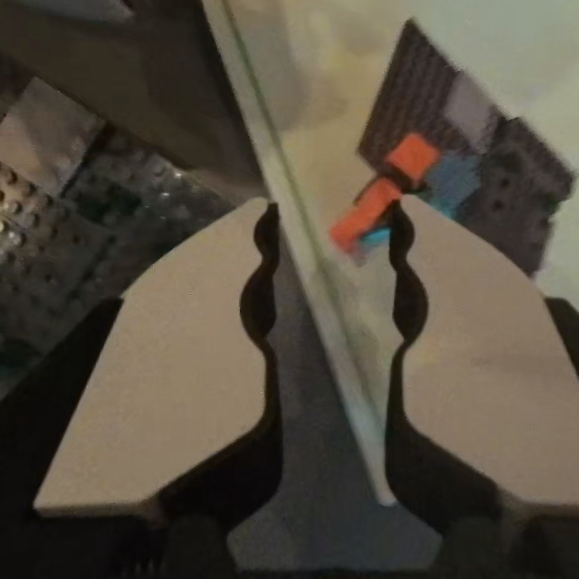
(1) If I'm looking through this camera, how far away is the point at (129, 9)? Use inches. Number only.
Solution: 5.2
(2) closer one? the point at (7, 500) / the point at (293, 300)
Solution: point at (7, 500)
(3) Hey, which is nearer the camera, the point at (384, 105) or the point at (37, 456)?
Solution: point at (37, 456)
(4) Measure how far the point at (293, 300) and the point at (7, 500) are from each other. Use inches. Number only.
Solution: 5.3
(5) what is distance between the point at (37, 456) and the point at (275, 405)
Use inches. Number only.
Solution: 1.2
